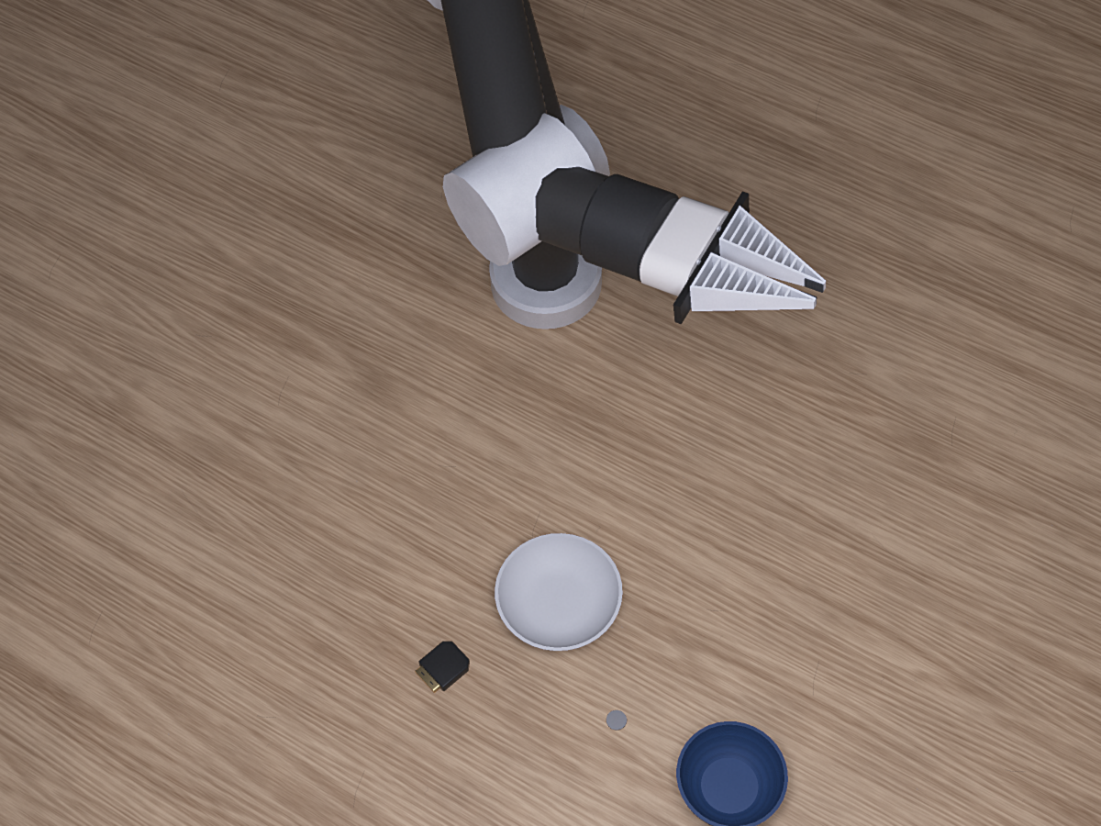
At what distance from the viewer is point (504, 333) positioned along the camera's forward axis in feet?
5.402

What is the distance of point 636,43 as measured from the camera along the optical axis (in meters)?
1.832

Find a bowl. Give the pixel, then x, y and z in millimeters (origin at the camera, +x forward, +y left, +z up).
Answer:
(558,592), at (1502, -7, -161)

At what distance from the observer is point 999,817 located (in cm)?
139.5

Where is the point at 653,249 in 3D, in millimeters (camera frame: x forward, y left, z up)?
(1246, -77, 122)

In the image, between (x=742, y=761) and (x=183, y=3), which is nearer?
(x=742, y=761)

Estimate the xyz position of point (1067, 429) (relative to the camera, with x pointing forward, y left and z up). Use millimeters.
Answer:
(1578, -487, -16)

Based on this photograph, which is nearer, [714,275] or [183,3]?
[714,275]

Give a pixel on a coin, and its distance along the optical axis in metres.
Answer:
(616, 719), 1.443 metres

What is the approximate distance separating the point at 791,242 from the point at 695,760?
1.826 ft

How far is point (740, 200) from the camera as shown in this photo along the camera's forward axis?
1270mm

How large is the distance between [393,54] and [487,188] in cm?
62.1

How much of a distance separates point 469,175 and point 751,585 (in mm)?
475

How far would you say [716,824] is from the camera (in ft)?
4.475

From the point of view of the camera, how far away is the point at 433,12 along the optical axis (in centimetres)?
186.1

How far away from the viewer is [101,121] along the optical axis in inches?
70.62

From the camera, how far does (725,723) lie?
4.616ft

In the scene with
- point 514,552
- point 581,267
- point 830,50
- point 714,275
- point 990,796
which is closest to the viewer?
point 714,275

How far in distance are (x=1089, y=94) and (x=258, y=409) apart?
3.065ft
